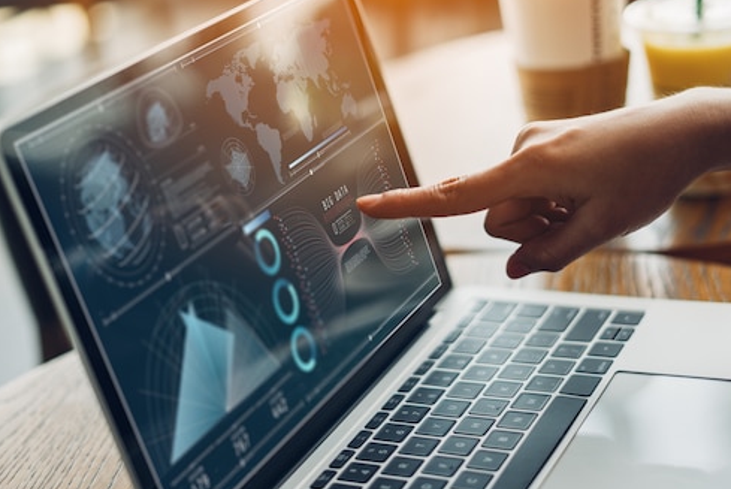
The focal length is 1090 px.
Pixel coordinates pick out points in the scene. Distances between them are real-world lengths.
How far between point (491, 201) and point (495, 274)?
0.23m

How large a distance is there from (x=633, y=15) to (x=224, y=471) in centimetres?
66

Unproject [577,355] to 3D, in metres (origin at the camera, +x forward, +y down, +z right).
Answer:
(0.78, 0.08, 0.15)

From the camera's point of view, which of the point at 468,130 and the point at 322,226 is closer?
the point at 322,226

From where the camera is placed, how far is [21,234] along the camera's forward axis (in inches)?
47.5

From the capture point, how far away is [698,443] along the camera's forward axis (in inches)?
25.9

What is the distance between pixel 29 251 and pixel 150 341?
25.5 inches

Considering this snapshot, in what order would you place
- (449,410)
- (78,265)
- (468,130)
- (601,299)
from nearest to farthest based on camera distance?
(78,265) < (449,410) < (601,299) < (468,130)

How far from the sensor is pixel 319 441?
721 millimetres

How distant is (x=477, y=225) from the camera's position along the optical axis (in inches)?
41.8

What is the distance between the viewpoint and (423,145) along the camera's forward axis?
124 cm

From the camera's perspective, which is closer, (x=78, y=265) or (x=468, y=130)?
(x=78, y=265)

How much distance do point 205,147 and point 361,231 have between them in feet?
0.51

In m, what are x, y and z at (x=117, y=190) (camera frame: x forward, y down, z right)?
(0.63, -0.03, -0.14)

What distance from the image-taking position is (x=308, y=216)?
2.50 feet

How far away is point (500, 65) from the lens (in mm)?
1455

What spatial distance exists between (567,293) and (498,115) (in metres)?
0.45

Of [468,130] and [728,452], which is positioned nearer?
[728,452]

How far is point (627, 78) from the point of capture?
1.14 metres

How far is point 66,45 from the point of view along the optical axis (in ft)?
14.6

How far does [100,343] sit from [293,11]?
0.32 meters

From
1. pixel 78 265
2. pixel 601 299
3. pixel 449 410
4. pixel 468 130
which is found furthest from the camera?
pixel 468 130

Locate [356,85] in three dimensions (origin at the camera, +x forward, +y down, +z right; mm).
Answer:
(853, -125, -7)
